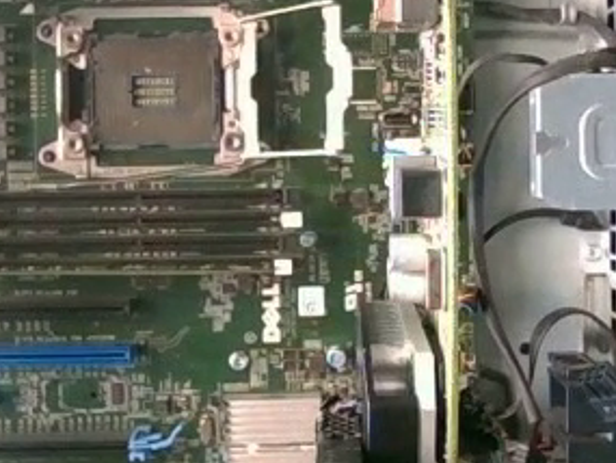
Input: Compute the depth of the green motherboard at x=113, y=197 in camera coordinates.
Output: About 38.4 cm.
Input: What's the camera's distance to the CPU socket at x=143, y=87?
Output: I'd say 38.1 cm.
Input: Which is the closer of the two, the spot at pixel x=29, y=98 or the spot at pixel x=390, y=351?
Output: The spot at pixel x=390, y=351 is nearer the lens.
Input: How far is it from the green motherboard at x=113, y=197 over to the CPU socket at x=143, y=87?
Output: Best guess: 5.1 cm.
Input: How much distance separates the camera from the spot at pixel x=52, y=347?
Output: 38.8 cm, roughly.
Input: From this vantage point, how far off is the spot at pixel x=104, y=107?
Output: Depth: 38.2 cm.
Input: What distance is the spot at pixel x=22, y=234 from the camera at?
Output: 38.6 cm or so.
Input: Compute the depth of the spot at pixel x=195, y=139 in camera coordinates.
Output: 38.1 cm from the camera.
